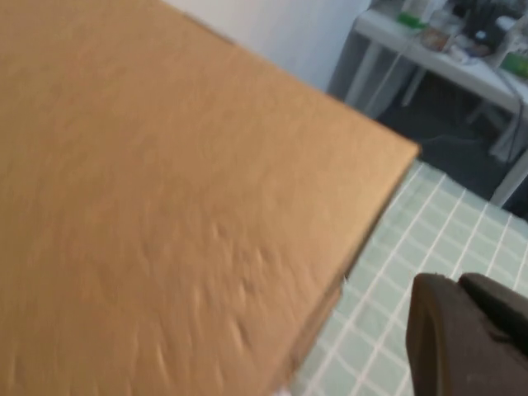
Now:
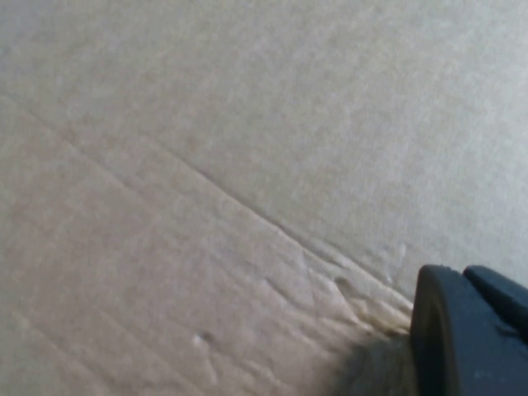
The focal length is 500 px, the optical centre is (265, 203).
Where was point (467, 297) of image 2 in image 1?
on the gripper
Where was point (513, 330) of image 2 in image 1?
on the gripper
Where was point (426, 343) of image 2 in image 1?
on the gripper
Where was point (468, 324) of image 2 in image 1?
on the gripper
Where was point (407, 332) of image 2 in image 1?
on the gripper
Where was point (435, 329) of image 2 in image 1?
on the gripper
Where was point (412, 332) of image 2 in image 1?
on the gripper
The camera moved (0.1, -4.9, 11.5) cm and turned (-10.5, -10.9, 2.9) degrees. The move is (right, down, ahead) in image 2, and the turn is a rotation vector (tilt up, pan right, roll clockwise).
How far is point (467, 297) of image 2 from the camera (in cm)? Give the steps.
In image 1: it moves with the camera, so can't triangulate
Estimated depth ≈ 10.1 cm
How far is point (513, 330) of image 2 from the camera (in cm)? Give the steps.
In image 1: it moves with the camera, so can't triangulate
Estimated depth ≈ 8.9 cm
